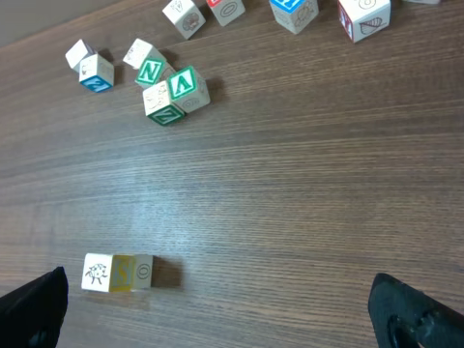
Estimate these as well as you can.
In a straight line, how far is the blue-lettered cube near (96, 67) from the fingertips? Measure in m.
0.354 meters

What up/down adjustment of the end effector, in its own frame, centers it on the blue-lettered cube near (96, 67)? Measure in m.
up by 0.032 meters

